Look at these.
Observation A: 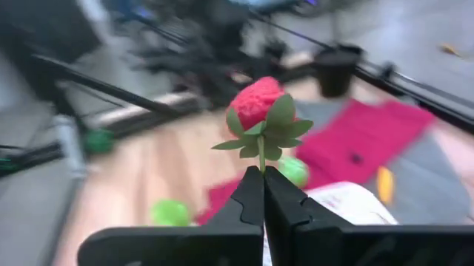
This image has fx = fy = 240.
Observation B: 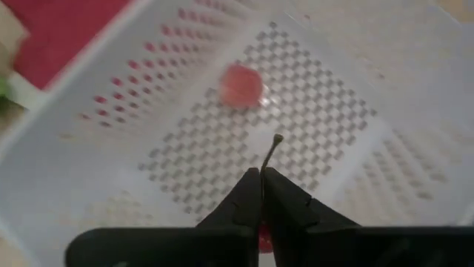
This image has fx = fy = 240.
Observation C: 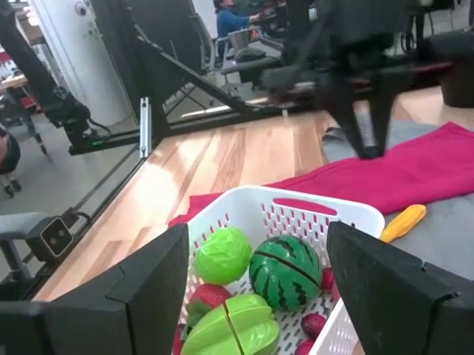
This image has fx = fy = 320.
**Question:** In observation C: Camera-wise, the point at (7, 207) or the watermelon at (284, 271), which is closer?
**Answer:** The watermelon at (284, 271)

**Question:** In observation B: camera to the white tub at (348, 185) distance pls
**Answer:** About 6.9 inches

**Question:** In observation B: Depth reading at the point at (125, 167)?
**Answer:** About 6.7 inches

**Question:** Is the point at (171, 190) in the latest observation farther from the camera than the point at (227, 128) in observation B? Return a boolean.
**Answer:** True

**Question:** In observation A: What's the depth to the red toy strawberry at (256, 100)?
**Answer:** About 4.3 inches

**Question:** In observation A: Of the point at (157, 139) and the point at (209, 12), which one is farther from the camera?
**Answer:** The point at (157, 139)

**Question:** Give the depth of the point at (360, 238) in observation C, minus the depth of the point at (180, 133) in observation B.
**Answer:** -3.3 inches

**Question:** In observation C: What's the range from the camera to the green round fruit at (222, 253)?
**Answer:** About 10.4 inches

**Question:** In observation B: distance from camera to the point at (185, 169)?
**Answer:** About 6.8 inches

